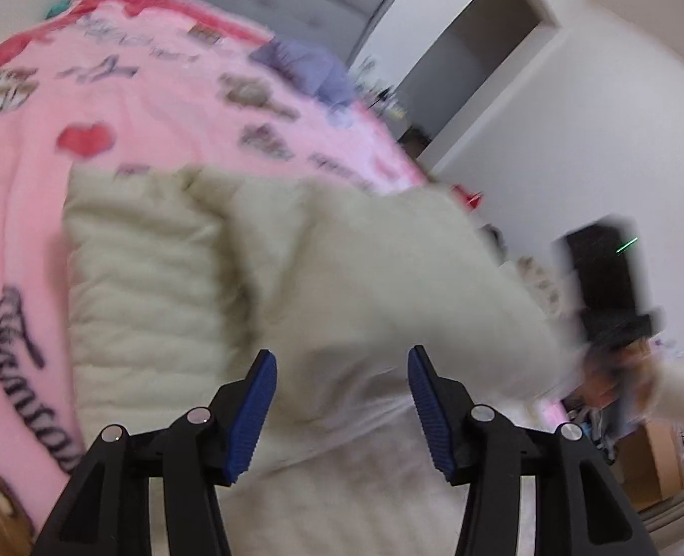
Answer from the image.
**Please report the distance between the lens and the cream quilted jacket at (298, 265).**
18.9 centimeters.

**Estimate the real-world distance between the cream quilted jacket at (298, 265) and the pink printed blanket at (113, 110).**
36.5 centimeters.

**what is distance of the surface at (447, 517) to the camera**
17.4 centimeters.

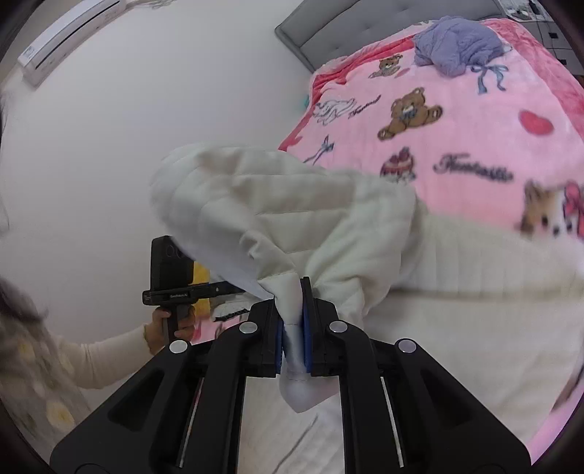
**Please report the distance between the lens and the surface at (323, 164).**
67.0 centimeters.

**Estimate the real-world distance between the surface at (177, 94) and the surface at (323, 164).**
94.9 centimeters.

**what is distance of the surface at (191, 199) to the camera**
13.1 centimeters.

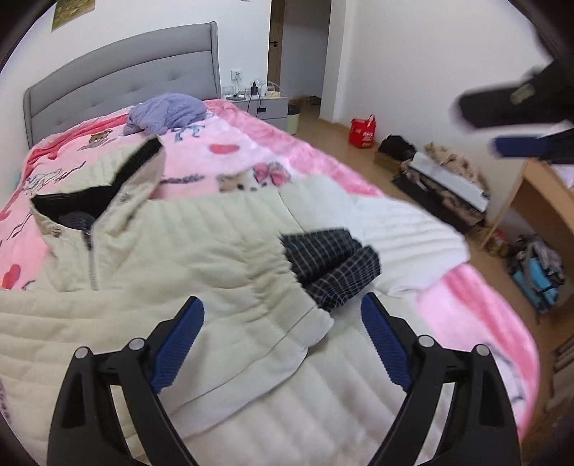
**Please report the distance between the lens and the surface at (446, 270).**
23.6 centimeters.

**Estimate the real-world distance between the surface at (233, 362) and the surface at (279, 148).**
52.3 centimeters.

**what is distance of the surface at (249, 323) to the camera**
17.2 centimeters.

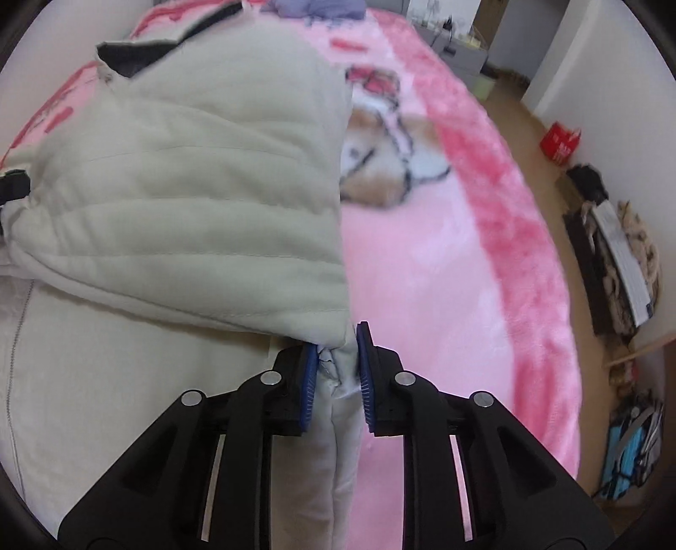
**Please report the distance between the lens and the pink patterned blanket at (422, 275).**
15.7 centimeters.

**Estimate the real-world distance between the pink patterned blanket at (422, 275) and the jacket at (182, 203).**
14.0 centimeters.

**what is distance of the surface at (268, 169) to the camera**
11.3 centimeters.

